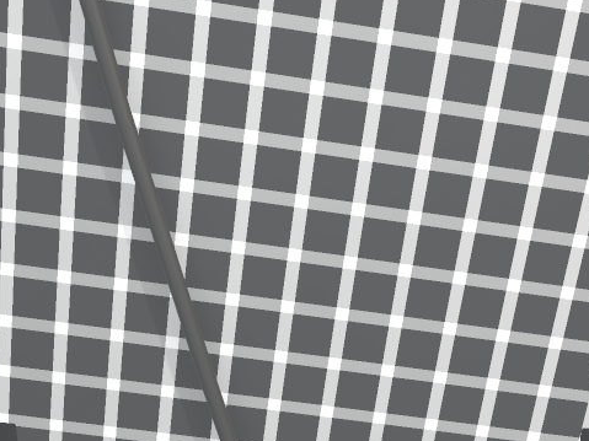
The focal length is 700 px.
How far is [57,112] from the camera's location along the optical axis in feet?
0.500

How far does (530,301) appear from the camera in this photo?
15.5 cm

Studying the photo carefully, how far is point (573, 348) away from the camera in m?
0.158

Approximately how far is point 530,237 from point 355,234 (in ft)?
0.128

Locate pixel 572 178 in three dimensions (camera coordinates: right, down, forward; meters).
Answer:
(0.061, -0.009, 0.147)

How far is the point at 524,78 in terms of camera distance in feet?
0.465

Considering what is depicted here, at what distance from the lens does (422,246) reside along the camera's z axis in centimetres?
15.4

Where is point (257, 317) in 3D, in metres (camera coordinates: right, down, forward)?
(-0.008, 0.022, 0.162)

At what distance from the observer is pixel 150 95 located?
0.150m

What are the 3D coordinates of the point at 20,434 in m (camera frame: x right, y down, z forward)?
(-0.064, 0.050, 0.175)

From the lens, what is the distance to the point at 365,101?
0.146 meters

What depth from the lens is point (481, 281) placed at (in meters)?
0.155

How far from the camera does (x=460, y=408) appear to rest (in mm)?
164
